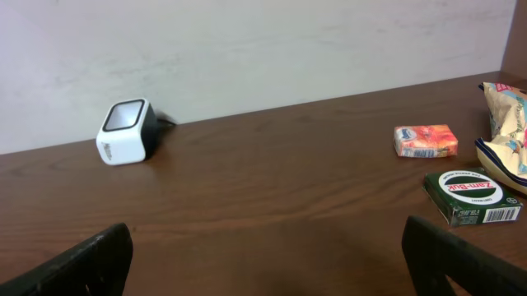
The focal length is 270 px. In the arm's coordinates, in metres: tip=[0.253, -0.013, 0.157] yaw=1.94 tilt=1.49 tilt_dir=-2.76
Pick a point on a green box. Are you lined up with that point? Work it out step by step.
Green box: pixel (473, 201)
Going straight down, the gripper lands: below the picture
Error right in the picture ~ 0.201 m
Error up in the picture ~ 0.152 m
Picture right, in the arm's axes = (cos(yaw), sin(yaw)) = (cos(1.94), sin(1.94)) = (-0.361, 0.933)
Picture up, in the arm's axes = (-sin(yaw), cos(yaw)) = (-0.933, -0.361)
Move = error right * picture right + error up * picture up = 0.201 * (-0.361, 0.933) + 0.152 * (-0.933, -0.361) = (-0.214, 0.133) m
Goal = tip + move = (0.253, -0.013) + (-0.214, 0.133) = (0.039, 0.120) m
Distance to move = sqrt((-0.214)**2 + 0.133**2) = 0.252 m
Lined up (within 0.02 m)? 0.252 >= 0.02, so no
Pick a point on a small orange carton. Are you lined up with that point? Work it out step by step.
Small orange carton: pixel (423, 141)
Going straight down, the gripper lands: below the picture
Error right in the picture ~ 0.213 m
Error up in the picture ~ 0.276 m
Picture right, in the arm's axes = (cos(yaw), sin(yaw)) = (cos(1.94), sin(1.94)) = (-0.361, 0.933)
Picture up, in the arm's axes = (-sin(yaw), cos(yaw)) = (-0.933, -0.361)
Move = error right * picture right + error up * picture up = 0.213 * (-0.361, 0.933) + 0.276 * (-0.933, -0.361) = (-0.334, 0.099) m
Goal = tip + move = (0.253, -0.013) + (-0.334, 0.099) = (-0.081, 0.086) m
Distance to move = sqrt((-0.334)**2 + 0.099**2) = 0.348 m
Lined up (within 0.02 m)? 0.348 >= 0.02, so no
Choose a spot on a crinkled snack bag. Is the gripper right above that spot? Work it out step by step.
Crinkled snack bag: pixel (502, 152)
Going straight down, the gripper lands: below the picture
Error right in the picture ~ 0.250 m
Error up in the picture ~ 0.189 m
Picture right, in the arm's axes = (cos(yaw), sin(yaw)) = (cos(1.94), sin(1.94)) = (-0.361, 0.933)
Picture up, in the arm's axes = (-sin(yaw), cos(yaw)) = (-0.933, -0.361)
Move = error right * picture right + error up * picture up = 0.250 * (-0.361, 0.933) + 0.189 * (-0.933, -0.361) = (-0.267, 0.165) m
Goal = tip + move = (0.253, -0.013) + (-0.267, 0.165) = (-0.014, 0.152) m
Distance to move = sqrt((-0.267)**2 + 0.165**2) = 0.314 m
Lined up (within 0.02 m)? 0.314 >= 0.02, so no
